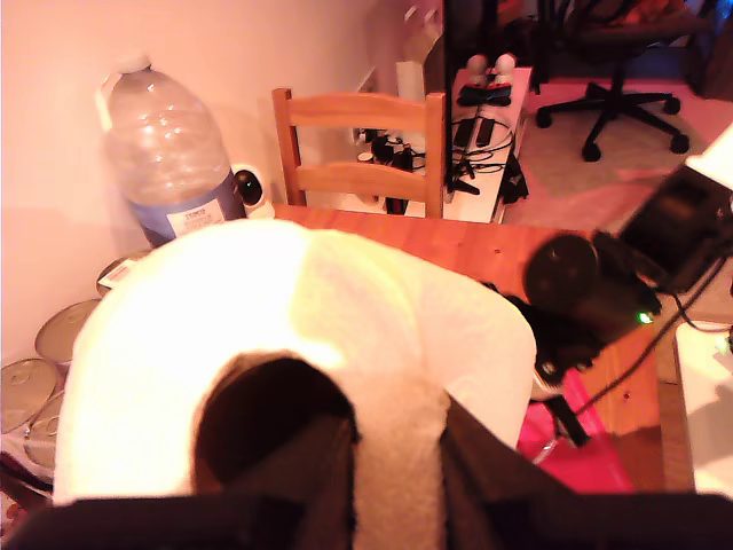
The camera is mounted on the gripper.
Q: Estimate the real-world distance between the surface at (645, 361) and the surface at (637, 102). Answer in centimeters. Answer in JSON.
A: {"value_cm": 242}
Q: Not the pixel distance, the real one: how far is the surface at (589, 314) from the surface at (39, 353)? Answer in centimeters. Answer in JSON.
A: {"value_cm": 59}
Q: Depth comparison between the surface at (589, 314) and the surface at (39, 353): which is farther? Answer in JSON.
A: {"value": "surface at (39, 353)"}
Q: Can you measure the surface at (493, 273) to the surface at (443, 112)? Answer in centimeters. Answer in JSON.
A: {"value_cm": 31}
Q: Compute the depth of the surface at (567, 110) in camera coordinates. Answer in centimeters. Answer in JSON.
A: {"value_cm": 268}
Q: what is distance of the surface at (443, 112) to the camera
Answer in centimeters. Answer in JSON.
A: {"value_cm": 90}
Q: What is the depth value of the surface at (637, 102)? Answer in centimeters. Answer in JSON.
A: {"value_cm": 261}
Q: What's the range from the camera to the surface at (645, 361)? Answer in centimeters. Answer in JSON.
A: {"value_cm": 64}
